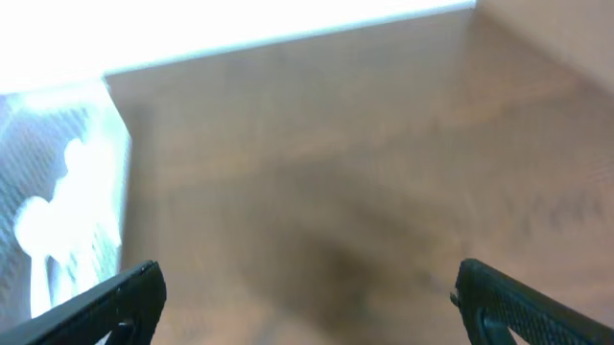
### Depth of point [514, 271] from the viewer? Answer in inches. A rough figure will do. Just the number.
12

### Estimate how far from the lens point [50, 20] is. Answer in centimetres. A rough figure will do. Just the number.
52

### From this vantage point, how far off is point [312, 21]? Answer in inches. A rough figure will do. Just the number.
24

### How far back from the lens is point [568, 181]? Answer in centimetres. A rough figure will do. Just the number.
35

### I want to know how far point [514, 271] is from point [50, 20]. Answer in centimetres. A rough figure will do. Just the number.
75

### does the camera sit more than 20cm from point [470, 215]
yes

